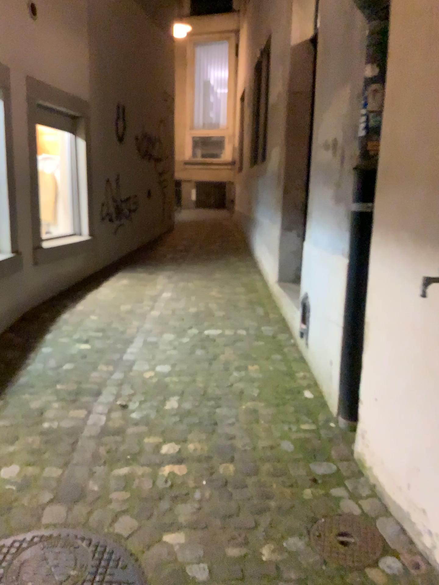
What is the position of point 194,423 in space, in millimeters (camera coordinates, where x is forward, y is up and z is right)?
(2408, -669, -119)

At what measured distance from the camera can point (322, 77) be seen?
271 centimetres

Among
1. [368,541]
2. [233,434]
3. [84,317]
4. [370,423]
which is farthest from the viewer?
[84,317]

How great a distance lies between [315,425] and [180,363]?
3.26ft

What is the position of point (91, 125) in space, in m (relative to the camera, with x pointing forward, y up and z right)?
(4.76, 1.55, -1.23)

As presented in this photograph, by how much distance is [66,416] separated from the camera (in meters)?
2.43

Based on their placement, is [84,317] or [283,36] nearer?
[84,317]

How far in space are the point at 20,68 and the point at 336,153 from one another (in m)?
2.37

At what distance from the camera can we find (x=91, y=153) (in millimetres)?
4777

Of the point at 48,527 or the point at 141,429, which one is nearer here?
the point at 48,527

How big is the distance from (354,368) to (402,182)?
99 centimetres

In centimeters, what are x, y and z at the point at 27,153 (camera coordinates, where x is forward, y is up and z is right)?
(362, 98, -141)

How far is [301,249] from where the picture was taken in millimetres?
4156

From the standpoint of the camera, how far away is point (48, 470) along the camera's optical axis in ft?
6.66

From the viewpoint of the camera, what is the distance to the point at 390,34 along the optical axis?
176cm

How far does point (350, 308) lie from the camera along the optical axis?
2381 millimetres

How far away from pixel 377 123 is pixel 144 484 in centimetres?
175

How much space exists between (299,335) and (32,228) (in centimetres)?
218

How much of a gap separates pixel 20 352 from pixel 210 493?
1785 millimetres

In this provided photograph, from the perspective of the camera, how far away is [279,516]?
1816mm

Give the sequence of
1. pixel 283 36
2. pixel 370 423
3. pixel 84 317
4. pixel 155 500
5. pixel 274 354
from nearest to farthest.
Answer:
pixel 155 500, pixel 370 423, pixel 274 354, pixel 84 317, pixel 283 36

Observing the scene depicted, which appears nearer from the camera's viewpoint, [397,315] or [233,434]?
[397,315]

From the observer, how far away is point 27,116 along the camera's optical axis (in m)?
3.64
